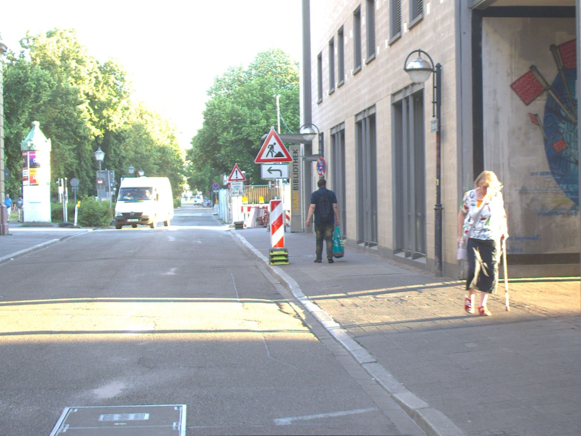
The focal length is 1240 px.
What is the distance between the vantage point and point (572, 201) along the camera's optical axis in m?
19.4

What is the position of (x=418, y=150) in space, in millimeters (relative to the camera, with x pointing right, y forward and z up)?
(2500, 24285, 1311)

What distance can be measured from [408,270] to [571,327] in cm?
988

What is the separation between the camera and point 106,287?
20921mm

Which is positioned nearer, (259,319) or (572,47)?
(259,319)

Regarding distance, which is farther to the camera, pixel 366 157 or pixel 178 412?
pixel 366 157

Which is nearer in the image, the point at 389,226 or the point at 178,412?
the point at 178,412

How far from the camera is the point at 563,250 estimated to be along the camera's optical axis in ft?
63.7

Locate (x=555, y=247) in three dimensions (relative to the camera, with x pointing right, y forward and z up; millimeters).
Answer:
(4126, 19365, -451)

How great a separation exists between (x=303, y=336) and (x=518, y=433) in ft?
20.4

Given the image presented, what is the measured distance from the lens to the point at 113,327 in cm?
1459

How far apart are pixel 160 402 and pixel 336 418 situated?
142cm

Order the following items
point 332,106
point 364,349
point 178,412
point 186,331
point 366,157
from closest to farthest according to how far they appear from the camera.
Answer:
point 178,412 < point 364,349 < point 186,331 < point 366,157 < point 332,106

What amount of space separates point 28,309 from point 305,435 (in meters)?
10.1

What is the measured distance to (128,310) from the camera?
664 inches

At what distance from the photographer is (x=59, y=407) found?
9175mm

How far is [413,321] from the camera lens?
1453 cm

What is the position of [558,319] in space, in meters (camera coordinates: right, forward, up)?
(2.96, 13.69, -1.11)

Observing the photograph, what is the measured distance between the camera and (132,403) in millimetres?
9314

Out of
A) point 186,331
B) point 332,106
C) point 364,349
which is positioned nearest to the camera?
point 364,349

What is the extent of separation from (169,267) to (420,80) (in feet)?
21.7

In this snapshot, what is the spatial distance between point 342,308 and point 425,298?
1182mm

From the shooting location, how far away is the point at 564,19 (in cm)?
1929
